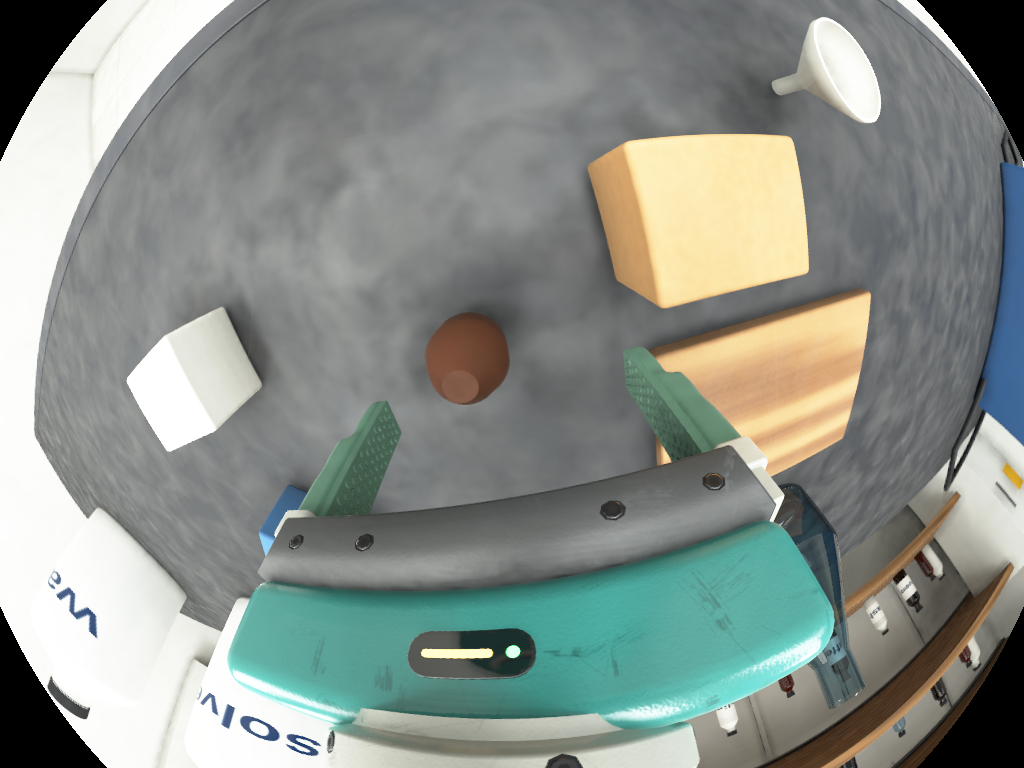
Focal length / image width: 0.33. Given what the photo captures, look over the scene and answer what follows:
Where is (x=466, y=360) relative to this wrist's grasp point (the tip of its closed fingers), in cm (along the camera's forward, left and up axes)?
(-2.7, 1.4, 1.3)

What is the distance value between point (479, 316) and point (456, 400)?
0.042 meters

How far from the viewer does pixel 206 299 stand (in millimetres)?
150

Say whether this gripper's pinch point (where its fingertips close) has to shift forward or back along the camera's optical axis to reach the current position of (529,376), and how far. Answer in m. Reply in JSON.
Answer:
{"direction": "forward", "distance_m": 0.028}

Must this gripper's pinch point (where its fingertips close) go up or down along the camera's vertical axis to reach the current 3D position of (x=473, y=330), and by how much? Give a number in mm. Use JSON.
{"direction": "up", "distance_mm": 26}

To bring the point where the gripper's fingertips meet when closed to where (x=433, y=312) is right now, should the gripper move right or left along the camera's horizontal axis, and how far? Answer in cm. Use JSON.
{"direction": "left", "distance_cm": 3.6}

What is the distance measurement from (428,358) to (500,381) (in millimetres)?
32

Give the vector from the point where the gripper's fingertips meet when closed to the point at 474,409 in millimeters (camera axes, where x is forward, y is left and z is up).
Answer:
(37, 18, -10)

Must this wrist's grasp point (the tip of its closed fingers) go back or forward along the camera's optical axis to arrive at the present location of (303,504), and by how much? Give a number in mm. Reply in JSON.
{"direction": "back", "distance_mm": 59}

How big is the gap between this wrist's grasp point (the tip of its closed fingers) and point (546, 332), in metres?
0.040

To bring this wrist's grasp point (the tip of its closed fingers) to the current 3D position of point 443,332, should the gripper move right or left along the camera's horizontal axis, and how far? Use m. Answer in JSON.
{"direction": "left", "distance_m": 0.025}

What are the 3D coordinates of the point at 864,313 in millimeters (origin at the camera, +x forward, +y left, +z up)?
(145, -259, 52)

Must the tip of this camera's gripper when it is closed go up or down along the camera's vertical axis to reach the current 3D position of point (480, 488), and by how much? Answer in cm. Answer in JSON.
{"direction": "down", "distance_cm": 6.6}

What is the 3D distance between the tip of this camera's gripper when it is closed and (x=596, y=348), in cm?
5.7

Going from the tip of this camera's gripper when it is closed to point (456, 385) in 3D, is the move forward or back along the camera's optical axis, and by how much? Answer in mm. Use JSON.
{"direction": "back", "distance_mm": 27}

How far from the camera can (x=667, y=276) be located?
0.102m

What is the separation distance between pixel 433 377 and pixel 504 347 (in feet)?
0.108

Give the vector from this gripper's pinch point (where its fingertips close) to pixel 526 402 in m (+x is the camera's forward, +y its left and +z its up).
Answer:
(0.035, -0.011, -0.006)

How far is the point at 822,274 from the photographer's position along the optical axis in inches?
5.84

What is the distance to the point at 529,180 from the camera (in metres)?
0.134
